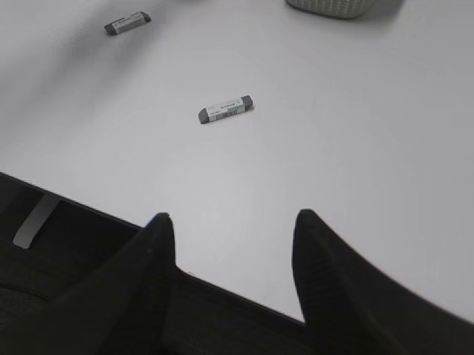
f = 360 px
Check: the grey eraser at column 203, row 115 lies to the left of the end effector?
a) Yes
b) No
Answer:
a
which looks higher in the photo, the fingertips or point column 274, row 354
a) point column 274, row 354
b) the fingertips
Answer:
b
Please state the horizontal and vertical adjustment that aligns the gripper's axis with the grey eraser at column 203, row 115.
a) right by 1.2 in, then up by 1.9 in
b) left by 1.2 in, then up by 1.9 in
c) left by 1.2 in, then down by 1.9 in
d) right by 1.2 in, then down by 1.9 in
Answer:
c
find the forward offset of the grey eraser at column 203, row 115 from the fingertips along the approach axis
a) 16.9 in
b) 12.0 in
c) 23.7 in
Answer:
b
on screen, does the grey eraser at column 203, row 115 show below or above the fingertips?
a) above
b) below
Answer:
a
